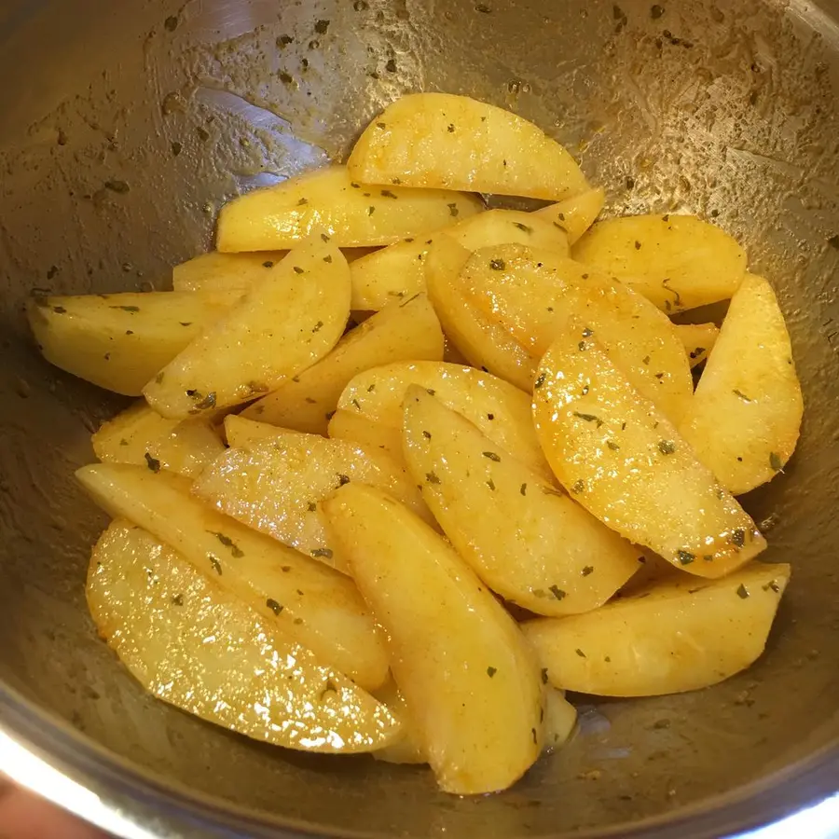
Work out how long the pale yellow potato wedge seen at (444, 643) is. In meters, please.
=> 0.080
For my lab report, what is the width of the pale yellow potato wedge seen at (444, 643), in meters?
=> 0.030
